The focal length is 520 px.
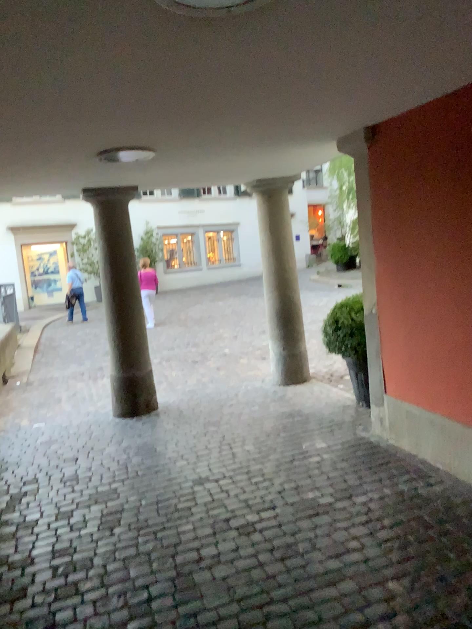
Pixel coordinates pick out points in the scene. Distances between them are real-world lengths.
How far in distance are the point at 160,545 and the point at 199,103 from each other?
2.16m

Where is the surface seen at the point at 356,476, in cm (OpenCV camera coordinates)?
(74, 103, 318)

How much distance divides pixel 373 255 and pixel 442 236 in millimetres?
669

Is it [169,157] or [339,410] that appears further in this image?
[339,410]

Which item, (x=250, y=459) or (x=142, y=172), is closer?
(x=250, y=459)

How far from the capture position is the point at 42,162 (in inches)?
135

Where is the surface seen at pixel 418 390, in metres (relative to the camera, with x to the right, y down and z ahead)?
(1.17, 0.53, 3.32)

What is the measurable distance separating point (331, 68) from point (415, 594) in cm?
213

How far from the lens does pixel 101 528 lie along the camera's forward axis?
2.86 meters

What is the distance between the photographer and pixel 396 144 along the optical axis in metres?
3.17

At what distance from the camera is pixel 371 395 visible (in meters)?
3.88

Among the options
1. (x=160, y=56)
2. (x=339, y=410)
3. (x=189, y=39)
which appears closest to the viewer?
(x=189, y=39)

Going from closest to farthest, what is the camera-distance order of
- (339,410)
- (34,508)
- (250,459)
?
(34,508) < (250,459) < (339,410)

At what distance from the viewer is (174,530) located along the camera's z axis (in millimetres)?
2758

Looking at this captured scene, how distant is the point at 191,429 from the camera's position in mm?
4465

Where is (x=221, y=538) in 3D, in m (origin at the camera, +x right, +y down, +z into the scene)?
(-0.07, 1.17, 2.64)

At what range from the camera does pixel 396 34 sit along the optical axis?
5.96 feet

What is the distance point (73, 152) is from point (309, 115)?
4.76 feet

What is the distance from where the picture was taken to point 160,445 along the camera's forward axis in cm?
417

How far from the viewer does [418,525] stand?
2.56 m

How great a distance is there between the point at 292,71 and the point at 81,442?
346 cm

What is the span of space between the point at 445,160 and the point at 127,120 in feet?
5.52

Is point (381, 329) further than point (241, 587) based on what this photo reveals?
Yes
